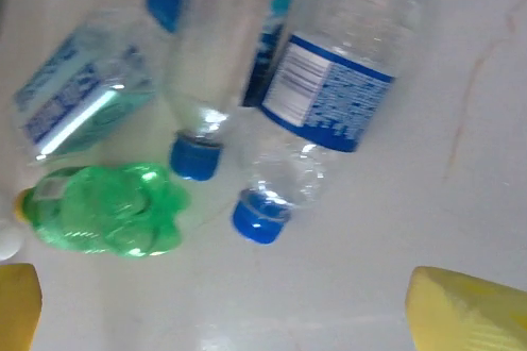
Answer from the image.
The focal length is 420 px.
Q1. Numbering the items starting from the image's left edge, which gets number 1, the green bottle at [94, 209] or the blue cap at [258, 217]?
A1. The green bottle.

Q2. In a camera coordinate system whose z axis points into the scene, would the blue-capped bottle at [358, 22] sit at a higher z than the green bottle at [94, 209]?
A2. No.

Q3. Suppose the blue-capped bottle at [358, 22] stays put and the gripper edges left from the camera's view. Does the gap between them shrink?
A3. No.

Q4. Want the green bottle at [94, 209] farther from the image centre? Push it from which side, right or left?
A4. Right.

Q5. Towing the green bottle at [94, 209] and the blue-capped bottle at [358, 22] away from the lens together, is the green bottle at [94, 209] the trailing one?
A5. No.

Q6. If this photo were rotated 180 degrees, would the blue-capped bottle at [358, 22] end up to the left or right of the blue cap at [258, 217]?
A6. Left.

